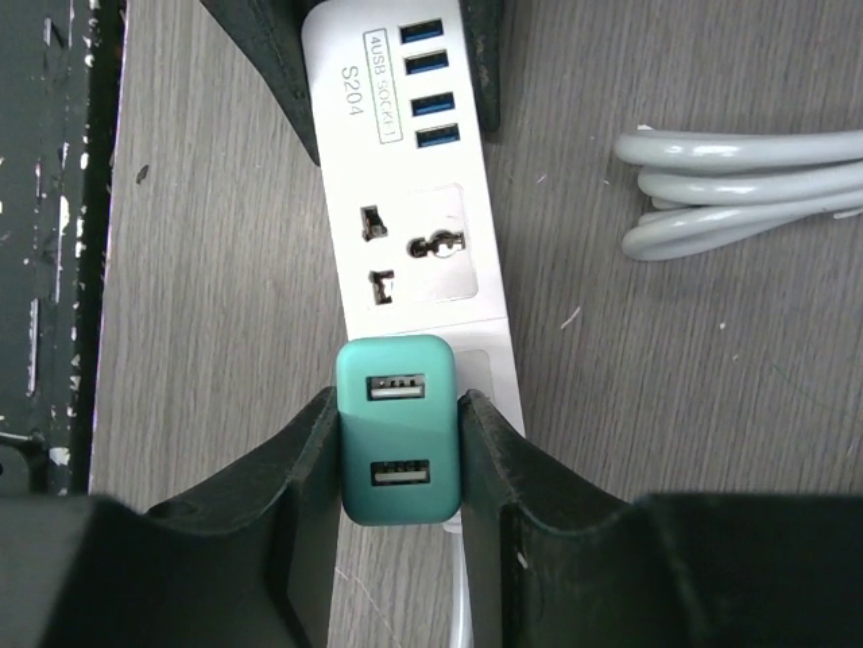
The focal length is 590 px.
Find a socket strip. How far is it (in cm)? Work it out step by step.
Pixel: (383, 46)
Edge pixels: (332, 231), (489, 207)
Span in pixels = √((489 − 332)² + (231 − 207)²) = 159 px
Physical span ≈ 4.8 cm
Distance = focal length × physical span / span in pixels = 590 × 4.8 / 159 = 17.8 cm
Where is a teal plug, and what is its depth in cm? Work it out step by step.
Pixel: (395, 381)
Edge pixels: (393, 336), (403, 523)
Span in pixels = √((403 − 393)² + (523 − 336)²) = 187 px
Physical span ≈ 4.0 cm
Distance = focal length × physical span / span in pixels = 590 × 4.0 / 187 = 12.6 cm
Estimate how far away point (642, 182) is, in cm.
16.8
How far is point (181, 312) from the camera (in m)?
0.222
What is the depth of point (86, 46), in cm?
21.5
